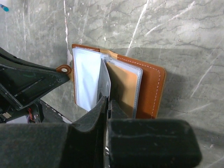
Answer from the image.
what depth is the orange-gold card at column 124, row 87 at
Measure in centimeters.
14
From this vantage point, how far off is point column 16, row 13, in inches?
13
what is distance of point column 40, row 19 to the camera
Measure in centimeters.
26
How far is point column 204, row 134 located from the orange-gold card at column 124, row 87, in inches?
3
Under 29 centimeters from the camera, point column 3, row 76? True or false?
true
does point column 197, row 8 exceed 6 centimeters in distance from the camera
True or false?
true
